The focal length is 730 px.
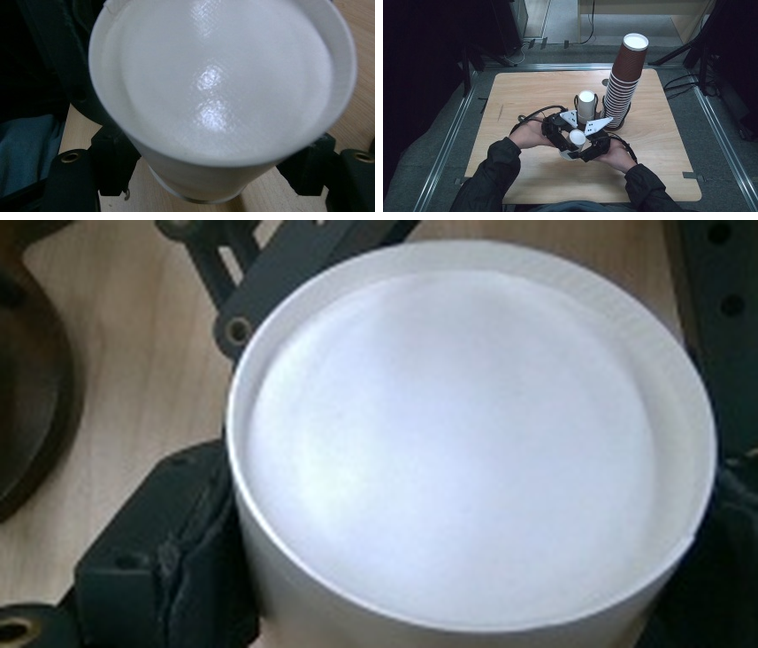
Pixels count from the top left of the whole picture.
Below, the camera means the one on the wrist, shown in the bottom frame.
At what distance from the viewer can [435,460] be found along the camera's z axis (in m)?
0.076

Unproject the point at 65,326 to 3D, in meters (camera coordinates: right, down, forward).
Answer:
(-0.098, -0.033, 0.231)

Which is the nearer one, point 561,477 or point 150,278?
point 561,477

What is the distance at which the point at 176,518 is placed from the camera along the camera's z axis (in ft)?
0.261

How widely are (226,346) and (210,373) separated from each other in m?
0.100

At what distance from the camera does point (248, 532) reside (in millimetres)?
78

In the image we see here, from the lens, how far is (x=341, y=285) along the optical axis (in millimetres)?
84

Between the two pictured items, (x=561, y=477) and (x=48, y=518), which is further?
(x=48, y=518)

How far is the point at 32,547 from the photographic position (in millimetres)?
211

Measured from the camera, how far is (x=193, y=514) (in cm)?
8.1

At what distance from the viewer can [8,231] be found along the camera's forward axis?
0.750 feet

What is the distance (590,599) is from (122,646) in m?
0.046

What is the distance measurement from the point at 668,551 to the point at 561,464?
1.4cm

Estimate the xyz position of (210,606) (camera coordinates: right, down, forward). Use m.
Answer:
(-0.019, 0.019, 0.080)

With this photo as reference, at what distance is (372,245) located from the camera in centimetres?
12.1

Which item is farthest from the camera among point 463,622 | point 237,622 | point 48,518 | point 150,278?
point 150,278

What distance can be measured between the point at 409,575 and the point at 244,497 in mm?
18

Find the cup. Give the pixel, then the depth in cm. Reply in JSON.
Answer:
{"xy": [457, 534], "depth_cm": 7.2}
